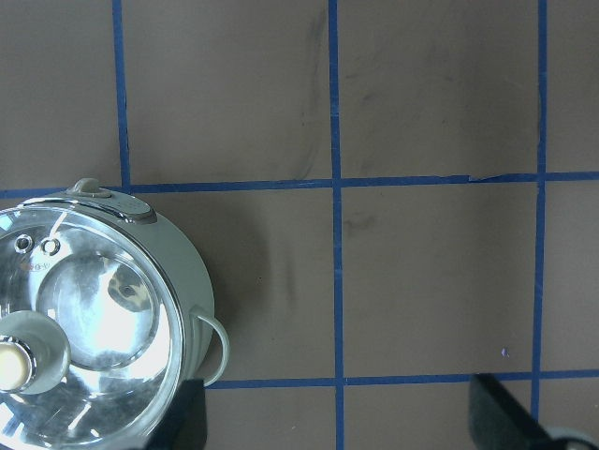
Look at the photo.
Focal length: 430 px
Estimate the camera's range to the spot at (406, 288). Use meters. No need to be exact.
0.51 m.
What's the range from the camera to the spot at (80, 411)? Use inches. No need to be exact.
16 in.
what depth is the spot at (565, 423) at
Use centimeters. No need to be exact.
52 cm.
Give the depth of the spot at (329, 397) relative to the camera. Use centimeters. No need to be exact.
52 cm.
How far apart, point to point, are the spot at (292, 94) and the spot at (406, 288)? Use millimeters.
259 mm.
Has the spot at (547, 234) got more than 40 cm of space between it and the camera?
Yes.
